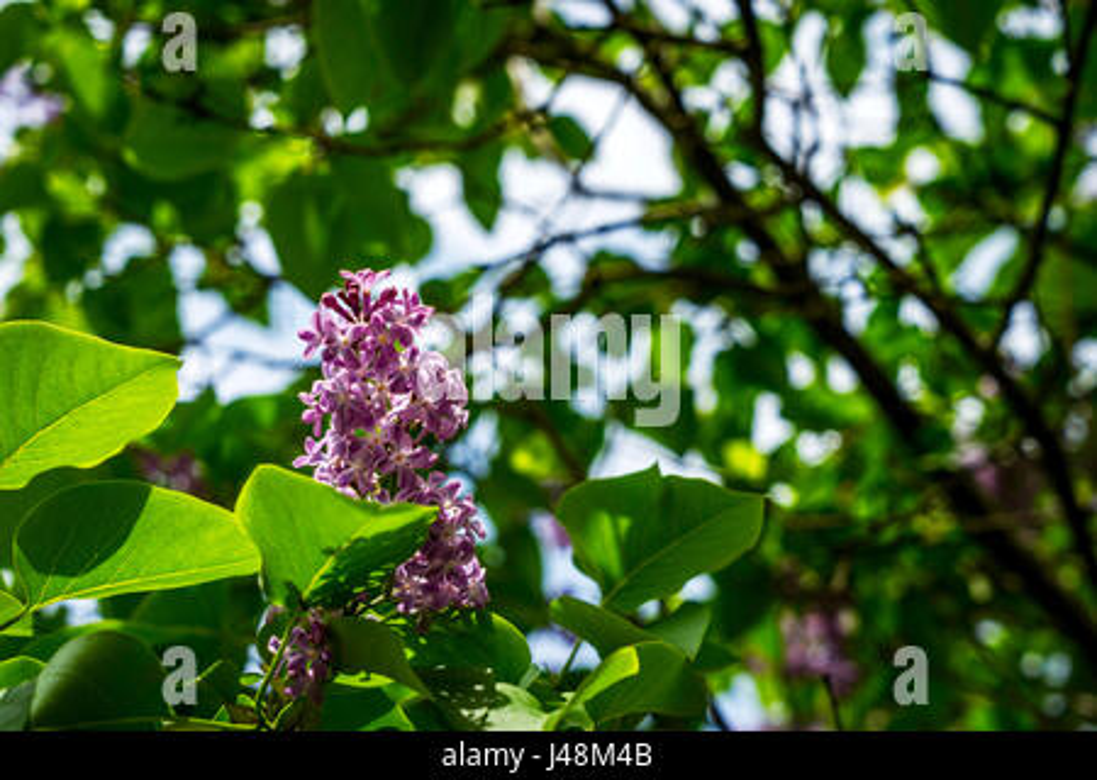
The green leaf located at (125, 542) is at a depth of 60.0 cm.
